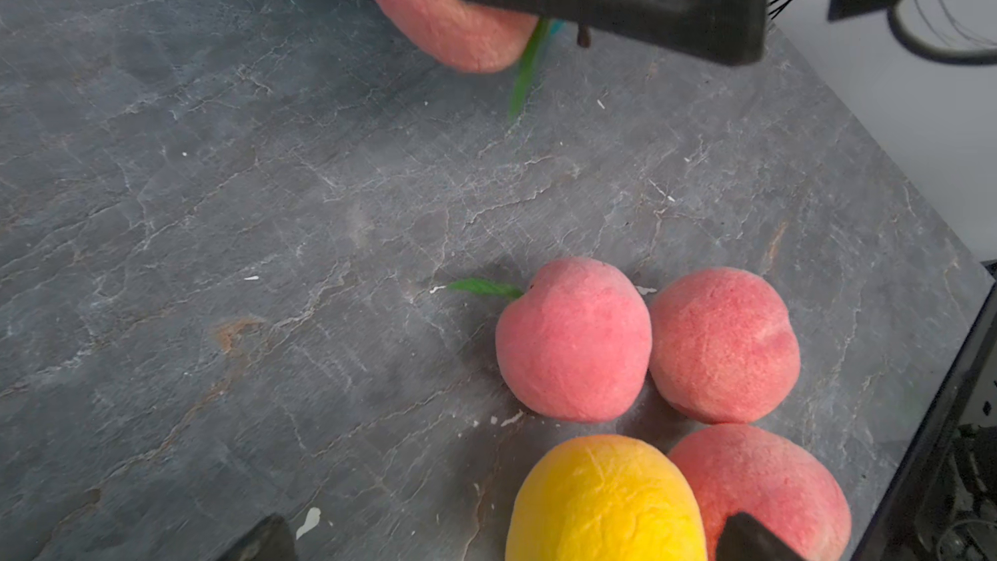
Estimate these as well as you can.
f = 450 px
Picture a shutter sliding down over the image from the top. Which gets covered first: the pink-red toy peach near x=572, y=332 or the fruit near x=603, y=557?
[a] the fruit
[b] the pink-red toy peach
[b] the pink-red toy peach
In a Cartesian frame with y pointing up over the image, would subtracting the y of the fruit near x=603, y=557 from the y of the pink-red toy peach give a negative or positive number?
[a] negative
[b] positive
[b] positive
